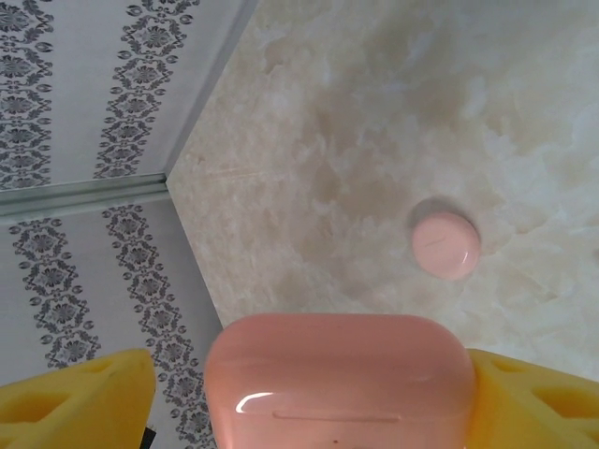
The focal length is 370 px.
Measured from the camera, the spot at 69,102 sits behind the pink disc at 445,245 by 0.194m.
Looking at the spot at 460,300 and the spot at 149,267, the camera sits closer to the spot at 460,300.
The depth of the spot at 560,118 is 0.206m.
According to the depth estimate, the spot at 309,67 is 0.341m from the camera.
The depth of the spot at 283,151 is 0.395m.
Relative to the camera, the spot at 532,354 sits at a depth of 0.245m.
